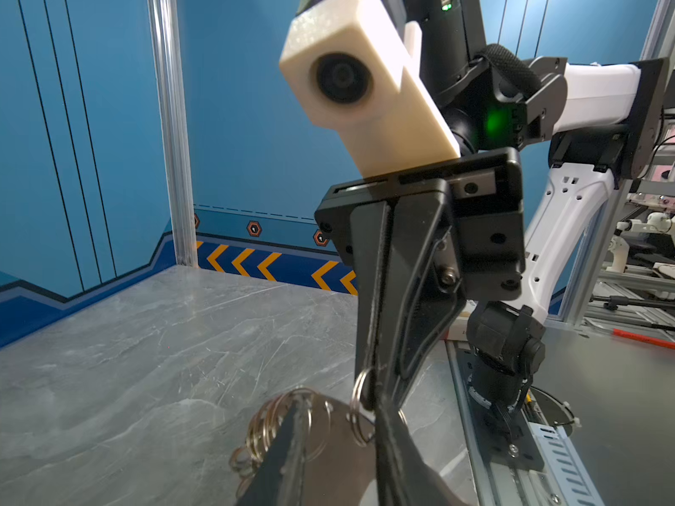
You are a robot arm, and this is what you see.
**Question:** How much farther from the camera is the spot at pixel column 10, row 140 than the spot at pixel column 654, row 119?
**Answer:** approx. 16.3 centimeters

**Question:** distance from camera to the spot at pixel column 24, row 252?
**Answer:** approx. 50.6 centimeters

**Question:** Which is closer to where the photo was taken from, the spot at pixel column 59, row 406 or the spot at pixel column 298, row 466?
**Answer:** the spot at pixel column 298, row 466

